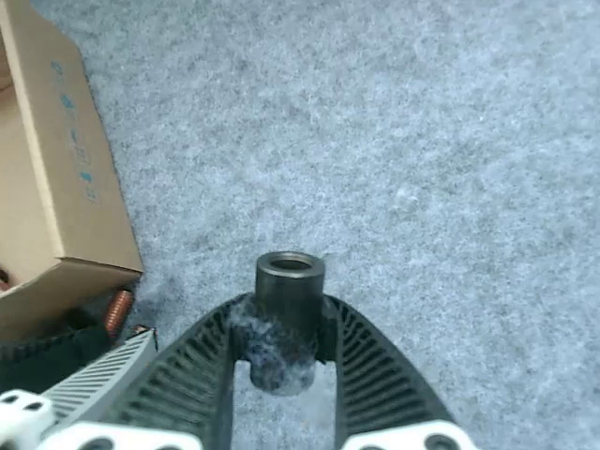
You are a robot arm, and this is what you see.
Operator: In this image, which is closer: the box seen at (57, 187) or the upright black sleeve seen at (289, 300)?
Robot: upright black sleeve
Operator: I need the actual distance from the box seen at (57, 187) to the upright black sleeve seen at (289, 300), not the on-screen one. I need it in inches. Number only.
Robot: 5.0
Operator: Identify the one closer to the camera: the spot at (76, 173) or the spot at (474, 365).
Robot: spot at (474, 365)
